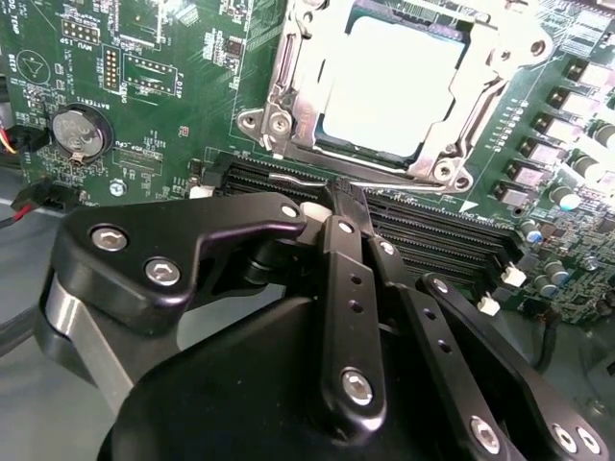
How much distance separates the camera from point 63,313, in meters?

0.072 meters

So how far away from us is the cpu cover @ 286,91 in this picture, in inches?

5.5 inches

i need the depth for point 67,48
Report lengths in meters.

0.140 meters

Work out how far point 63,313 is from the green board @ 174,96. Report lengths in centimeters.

10.2 centimeters

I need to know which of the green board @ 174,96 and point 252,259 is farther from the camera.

The green board @ 174,96

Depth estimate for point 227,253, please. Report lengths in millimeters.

98 millimeters

